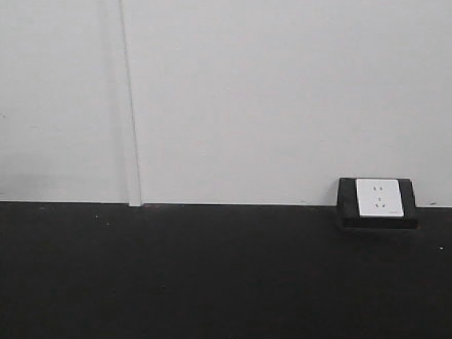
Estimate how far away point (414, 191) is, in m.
1.05
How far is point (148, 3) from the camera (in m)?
0.92
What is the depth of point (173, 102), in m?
0.99
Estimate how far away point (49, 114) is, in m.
1.03
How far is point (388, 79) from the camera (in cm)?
96.3
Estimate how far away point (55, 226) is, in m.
1.02
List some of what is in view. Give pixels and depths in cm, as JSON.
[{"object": "white socket black base", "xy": [386, 203], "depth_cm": 99.6}]
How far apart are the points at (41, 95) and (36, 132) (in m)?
0.08
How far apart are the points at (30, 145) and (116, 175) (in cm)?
18.9
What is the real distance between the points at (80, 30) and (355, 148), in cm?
58.2
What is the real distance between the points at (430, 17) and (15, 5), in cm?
76.6
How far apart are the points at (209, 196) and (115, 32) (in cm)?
38.2
